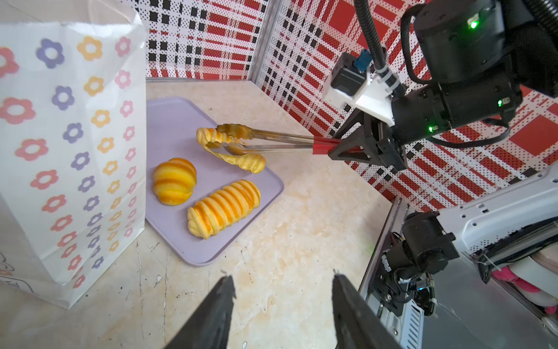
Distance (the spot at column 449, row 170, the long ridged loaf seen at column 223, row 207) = 655 millimeters
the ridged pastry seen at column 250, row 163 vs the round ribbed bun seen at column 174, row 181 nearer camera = The round ribbed bun
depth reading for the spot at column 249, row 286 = 323 millimeters
